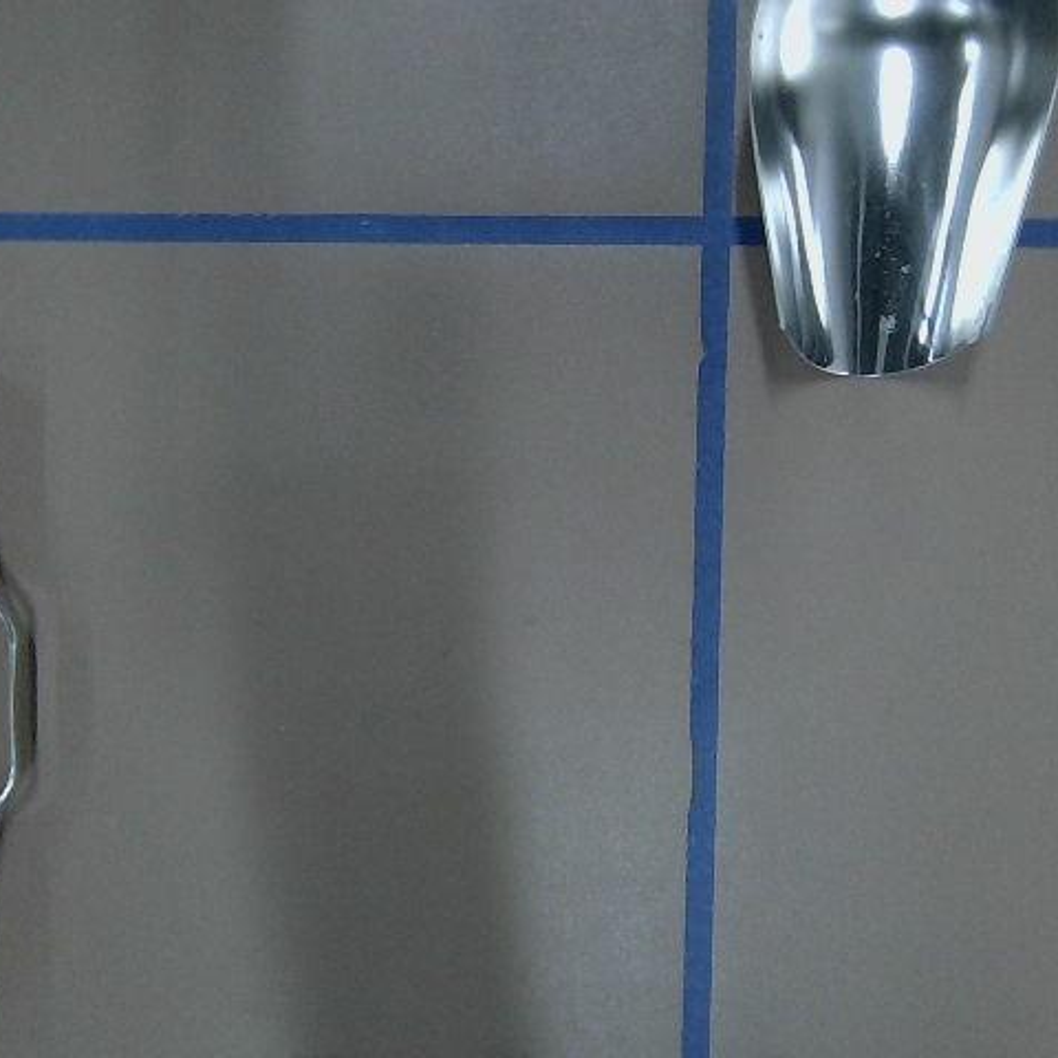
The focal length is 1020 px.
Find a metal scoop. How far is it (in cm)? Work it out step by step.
Pixel: (900, 157)
Edges: (759, 188), (1030, 188)
Size in the image = 1030 - 759 = 271 px
Real size: about 8.4 cm
Depth = focal length * real size / size in the image = 1020 * 8.4 / 271 = 31.6 cm
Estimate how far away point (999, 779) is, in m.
0.361
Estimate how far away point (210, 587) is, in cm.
36.7
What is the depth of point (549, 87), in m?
0.355
